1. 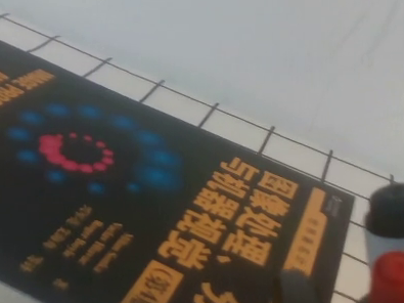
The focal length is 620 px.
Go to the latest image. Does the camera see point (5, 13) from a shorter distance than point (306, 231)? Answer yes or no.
no

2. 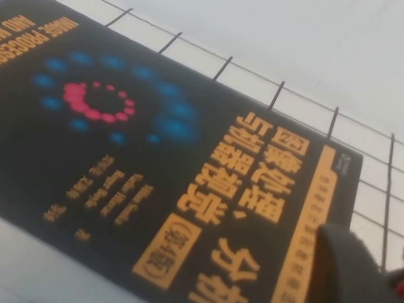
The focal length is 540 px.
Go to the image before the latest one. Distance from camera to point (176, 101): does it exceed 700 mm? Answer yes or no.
no

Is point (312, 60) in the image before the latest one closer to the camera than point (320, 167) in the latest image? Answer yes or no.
no

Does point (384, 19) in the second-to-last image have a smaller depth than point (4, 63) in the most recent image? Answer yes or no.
no

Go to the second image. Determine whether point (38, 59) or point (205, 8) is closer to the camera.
point (38, 59)

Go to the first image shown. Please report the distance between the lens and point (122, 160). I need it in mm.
313

